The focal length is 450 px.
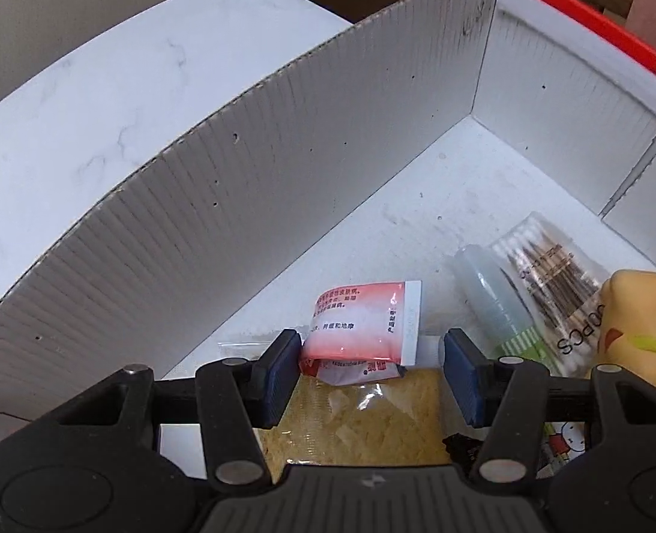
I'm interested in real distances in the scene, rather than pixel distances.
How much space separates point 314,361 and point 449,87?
15.1 cm

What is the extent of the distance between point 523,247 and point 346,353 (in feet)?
0.33

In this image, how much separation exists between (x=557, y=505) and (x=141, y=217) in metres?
0.13

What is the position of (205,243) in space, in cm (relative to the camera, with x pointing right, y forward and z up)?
(-4.5, 16.1, 0.8)

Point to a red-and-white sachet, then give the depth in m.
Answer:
[365, 319], 0.143 m

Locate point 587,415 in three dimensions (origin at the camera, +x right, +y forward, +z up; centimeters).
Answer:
(5.7, 8.5, -3.5)

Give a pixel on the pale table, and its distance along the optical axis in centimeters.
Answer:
(75,72), 31.0 centimeters

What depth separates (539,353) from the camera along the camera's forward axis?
0.537 ft

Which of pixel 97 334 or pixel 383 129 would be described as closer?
pixel 97 334

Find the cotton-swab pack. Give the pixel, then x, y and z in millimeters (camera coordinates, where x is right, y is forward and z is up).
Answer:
(550, 265), at (99, 184, -1)

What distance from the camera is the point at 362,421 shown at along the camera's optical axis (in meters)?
0.17

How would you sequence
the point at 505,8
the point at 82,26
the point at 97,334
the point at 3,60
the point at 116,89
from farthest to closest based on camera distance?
the point at 82,26
the point at 3,60
the point at 116,89
the point at 505,8
the point at 97,334

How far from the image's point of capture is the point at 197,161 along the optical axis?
0.436 ft

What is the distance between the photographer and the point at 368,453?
162 millimetres

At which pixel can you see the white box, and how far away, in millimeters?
[315,145], 170 millimeters

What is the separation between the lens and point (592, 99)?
0.17 metres

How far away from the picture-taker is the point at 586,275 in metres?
0.18

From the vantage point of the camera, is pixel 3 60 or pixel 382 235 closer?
pixel 382 235

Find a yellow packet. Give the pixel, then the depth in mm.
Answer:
[358, 421], 166 mm

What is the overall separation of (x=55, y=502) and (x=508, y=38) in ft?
0.77

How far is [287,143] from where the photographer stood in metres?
0.16

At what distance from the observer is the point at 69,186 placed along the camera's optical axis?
0.26m

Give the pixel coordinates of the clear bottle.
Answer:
(488,295)
